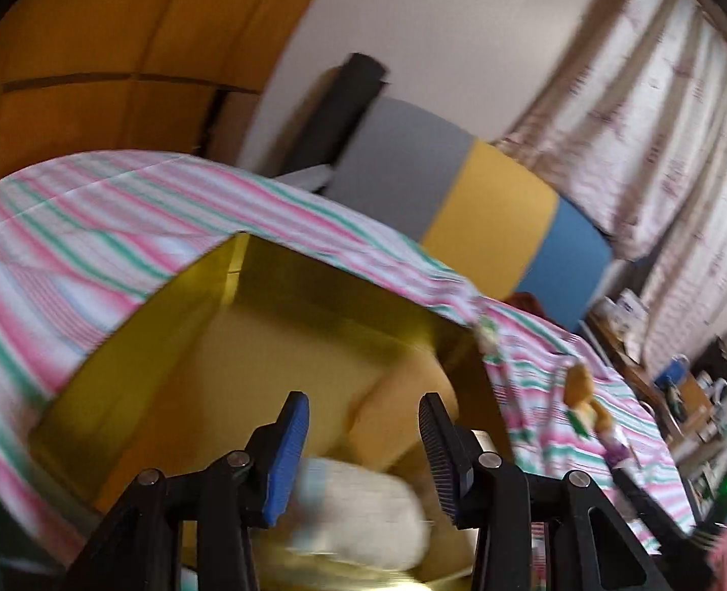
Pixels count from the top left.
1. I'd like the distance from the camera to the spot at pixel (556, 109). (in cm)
The camera is separated from the spot at pixel (556, 109) by 90.0 centimeters.
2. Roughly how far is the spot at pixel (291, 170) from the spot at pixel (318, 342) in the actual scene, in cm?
The distance of the spot at pixel (291, 170) from the spot at pixel (318, 342) is about 95.5 centimeters.
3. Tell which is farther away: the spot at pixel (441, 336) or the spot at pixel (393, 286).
Of the spot at pixel (441, 336) and the spot at pixel (393, 286), the one sitting further away is the spot at pixel (393, 286).
